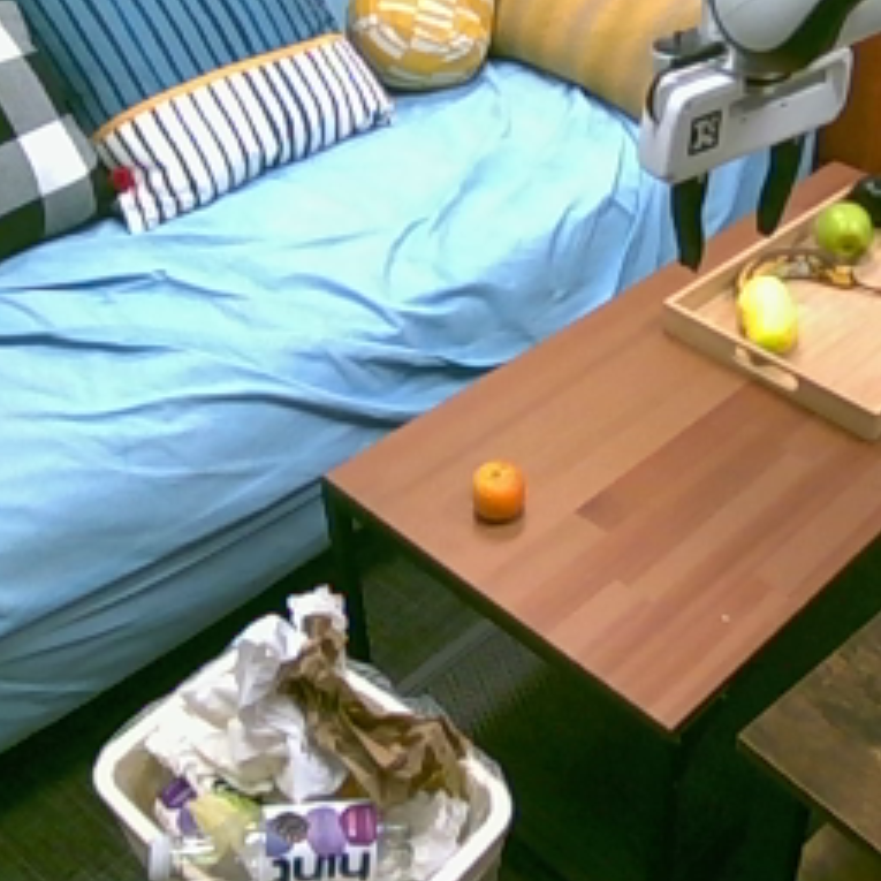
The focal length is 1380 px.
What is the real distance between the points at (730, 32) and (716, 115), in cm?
15.1
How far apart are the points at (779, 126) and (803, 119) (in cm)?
2.8
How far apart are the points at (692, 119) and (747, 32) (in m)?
0.14
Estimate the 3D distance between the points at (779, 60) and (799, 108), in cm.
21.8
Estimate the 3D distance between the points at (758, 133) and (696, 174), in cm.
6.2
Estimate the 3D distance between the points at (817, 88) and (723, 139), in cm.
10.3
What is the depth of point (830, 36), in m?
0.86
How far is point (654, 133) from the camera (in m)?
1.01
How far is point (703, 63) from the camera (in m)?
1.01
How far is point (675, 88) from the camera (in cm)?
99.8
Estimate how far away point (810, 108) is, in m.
1.10
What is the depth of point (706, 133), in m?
1.03
